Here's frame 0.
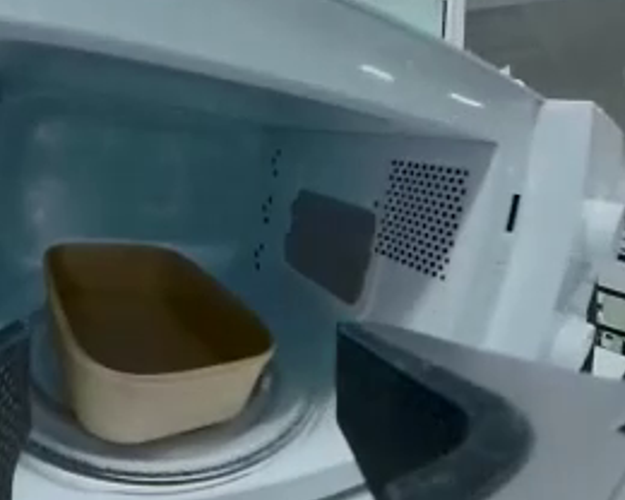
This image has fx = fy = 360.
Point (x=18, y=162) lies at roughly 24.7cm from the camera.
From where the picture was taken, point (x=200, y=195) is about 38.3cm away.
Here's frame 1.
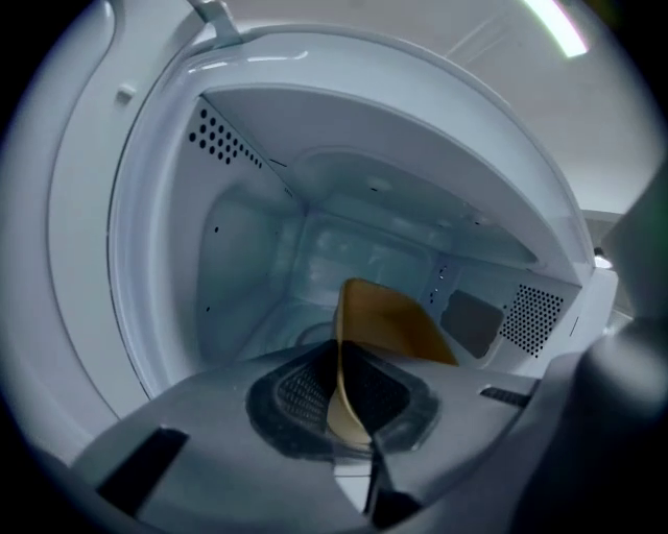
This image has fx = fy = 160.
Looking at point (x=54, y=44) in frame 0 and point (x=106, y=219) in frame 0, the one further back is point (x=106, y=219) in frame 0.
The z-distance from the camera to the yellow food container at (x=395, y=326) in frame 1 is 19.4cm.
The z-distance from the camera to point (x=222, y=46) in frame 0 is 9.0cm.
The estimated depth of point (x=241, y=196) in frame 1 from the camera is 8.2cm.
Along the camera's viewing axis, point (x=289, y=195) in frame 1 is 16.5cm out.
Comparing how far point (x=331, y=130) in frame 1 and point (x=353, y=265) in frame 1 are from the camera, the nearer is point (x=331, y=130) in frame 1.
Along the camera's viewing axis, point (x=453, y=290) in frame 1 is 23.9cm out.
